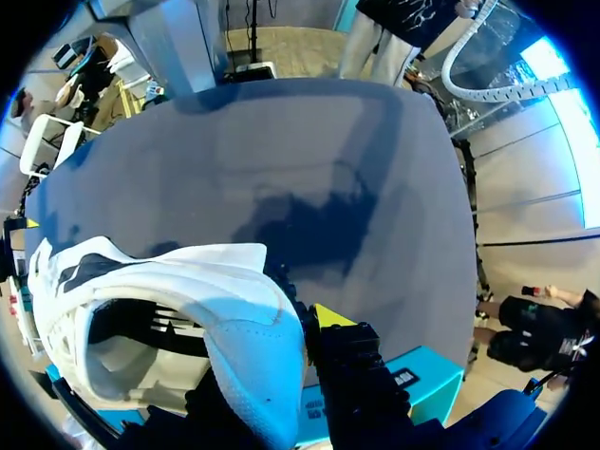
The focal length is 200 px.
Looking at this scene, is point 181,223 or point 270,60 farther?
point 270,60

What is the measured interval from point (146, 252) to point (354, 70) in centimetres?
147.8

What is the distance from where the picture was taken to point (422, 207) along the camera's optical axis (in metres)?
0.37

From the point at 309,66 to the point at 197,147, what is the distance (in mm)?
1483

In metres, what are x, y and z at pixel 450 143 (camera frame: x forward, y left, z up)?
(0.413, -0.423, 0.230)

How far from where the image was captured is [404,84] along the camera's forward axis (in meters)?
1.37

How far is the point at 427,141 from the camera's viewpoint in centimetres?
39.5

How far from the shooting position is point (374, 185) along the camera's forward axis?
0.36 m

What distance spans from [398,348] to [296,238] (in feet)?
1.06

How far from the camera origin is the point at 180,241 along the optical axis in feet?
0.98

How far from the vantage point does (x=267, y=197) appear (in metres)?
0.33

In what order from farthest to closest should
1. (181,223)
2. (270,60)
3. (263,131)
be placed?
(270,60)
(263,131)
(181,223)

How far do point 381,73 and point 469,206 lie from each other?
86.4cm

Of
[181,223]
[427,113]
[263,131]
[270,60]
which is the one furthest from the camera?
[270,60]

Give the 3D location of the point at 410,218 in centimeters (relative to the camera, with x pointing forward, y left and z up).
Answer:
(36.2, -22.3, 1.3)

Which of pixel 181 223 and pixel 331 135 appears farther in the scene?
pixel 331 135

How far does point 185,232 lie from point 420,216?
450 millimetres

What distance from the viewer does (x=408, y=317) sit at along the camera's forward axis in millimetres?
340

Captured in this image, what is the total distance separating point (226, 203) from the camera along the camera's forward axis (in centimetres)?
31.6

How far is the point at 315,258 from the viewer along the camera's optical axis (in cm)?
32.7

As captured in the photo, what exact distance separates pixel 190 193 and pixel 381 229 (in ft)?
1.14

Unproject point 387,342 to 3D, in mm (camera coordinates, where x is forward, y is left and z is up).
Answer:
(328, -179, -237)
